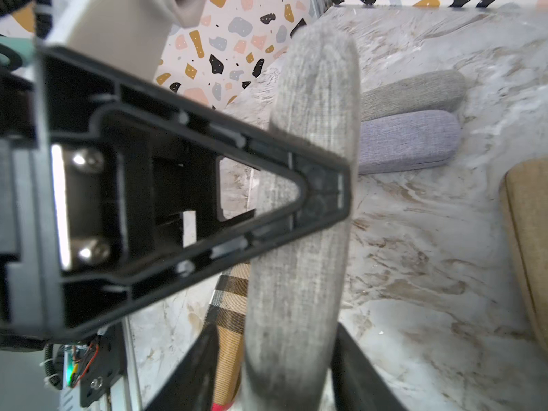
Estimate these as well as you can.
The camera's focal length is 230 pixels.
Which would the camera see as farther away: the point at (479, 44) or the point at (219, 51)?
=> The point at (219, 51)
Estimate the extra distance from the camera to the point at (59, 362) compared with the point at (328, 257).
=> 27.0 cm
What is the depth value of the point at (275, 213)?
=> 6.2 cm
